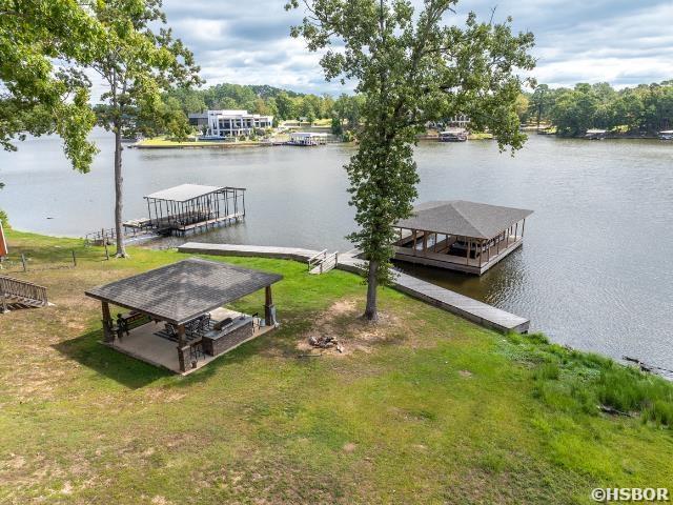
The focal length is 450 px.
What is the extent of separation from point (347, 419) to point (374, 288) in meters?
7.28

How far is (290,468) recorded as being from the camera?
9516 mm

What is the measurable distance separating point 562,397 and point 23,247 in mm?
29015

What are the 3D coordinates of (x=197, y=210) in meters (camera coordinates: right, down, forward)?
(-13.52, -4.03, 43.81)

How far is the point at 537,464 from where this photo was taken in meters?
10.1

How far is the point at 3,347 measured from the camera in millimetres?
13914

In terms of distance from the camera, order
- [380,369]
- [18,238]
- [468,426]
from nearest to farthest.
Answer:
[468,426], [380,369], [18,238]

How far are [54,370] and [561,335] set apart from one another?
62.9 feet

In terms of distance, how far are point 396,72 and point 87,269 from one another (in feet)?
59.3

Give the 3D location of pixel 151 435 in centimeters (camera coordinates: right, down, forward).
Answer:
(-421, 416, 1030)

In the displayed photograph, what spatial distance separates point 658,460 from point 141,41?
17.2 m

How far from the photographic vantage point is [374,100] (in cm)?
1583

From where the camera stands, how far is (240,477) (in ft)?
30.0

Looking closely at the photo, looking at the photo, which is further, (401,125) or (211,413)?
(401,125)

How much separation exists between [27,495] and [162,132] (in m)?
23.1

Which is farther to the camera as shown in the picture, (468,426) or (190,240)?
(190,240)

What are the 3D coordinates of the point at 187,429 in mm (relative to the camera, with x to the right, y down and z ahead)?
(-3509, 4178, 10648)

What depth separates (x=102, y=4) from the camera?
10.5m

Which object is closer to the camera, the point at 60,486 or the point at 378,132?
the point at 60,486

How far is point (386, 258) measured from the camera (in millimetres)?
17344

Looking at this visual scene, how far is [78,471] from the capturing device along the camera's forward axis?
29.0 feet

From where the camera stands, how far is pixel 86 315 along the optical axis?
17.3 meters

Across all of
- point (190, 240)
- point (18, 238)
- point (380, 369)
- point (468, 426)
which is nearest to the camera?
point (468, 426)
